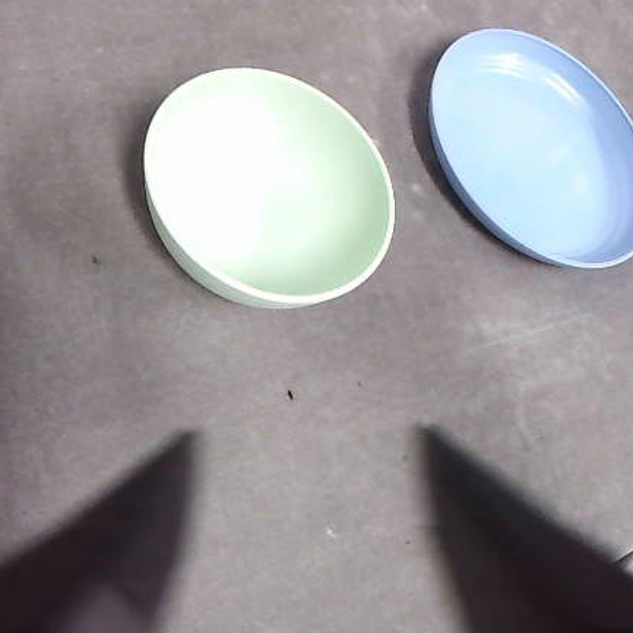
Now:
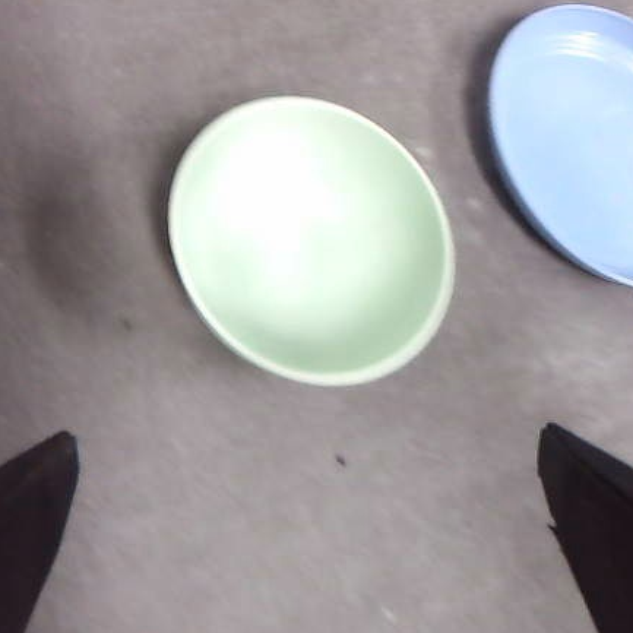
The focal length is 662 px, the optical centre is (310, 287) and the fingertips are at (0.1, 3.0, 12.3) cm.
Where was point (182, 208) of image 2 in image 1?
[154, 148]
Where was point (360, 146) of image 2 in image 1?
[317, 119]
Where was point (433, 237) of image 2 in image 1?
[378, 198]
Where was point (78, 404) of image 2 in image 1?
[46, 324]
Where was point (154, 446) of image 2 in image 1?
[115, 367]
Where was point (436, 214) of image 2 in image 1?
[382, 179]
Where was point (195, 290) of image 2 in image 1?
[159, 216]
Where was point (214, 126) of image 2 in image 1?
[184, 85]
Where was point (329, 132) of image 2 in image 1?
[289, 103]
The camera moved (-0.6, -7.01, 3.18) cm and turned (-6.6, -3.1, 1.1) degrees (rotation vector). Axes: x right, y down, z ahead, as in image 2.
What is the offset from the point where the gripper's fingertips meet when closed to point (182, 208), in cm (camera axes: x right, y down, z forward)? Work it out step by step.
Match in image 1: (154, 148)
Lens distortion: small
With the camera's turn undone = (154, 148) rotated by (6.6, 3.1, -1.1) degrees = (184, 71)
Shift in y = 71 - 208 = -137 px
Pixels from centre = 71 - 287 = -216 px
Depth = (focal length · move down - pixels from centre · move ahead) / shift = (662 · (-7.01) - (-216) · 3.18) / (-137) = (-4640.62 - (-686.88)) / (-137) = -3953.74 / (-137) = 28.9 cm
Right of the camera = (x - centre x) · depth / focal length = (182 - 310) · 28.9 / 662 = -5.6 cm
Down from the camera = (y - centre y) · depth / focal length = (208 - 287) · 28.9 / 662 = -3.4 cm
From the fingertips = (right, down, depth) - fingertips = (-5.6, -3.4, 28.9) - (0.1, 3.0, 12.3) = (-5.7, -6.4, 16.6) cm
Between the fingers? no
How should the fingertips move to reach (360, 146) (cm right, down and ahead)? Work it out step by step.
Match in image 1: (317, 119)
Lens distortion: small
With the camera's turn undone = (317, 119) rotated by (6.6, 3.1, -1.1) degrees = (350, 34)
Shift in y = 34 - 146 = -112 px
Pixels from centre = 34 - 287 = -253 px
Depth = (focal length · move down - pixels from centre · move ahead) / shift = (662 · (-7.01) - (-253) · 3.18) / (-112) = (-4640.62 - (-804.54)) / (-112) = -3836.08 / (-112) = 34.3 cm
Right of the camera = (x - centre x) · depth / focal length = (360 - 310) · 34.3 / 662 = 2.6 cm
Down from the camera = (y - centre y) · depth / focal length = (146 - 287) · 34.3 / 662 = -7.3 cm
From the fingertips = (right, down, depth) - fingertips = (2.6, -7.3, 34.3) - (0.1, 3.0, 12.3) = (2.5, -10.3, 22.0) cm
Between the fingers? no
